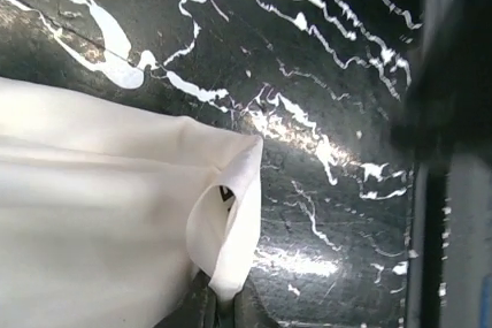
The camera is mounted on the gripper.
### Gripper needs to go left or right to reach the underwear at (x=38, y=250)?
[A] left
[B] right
[A] left

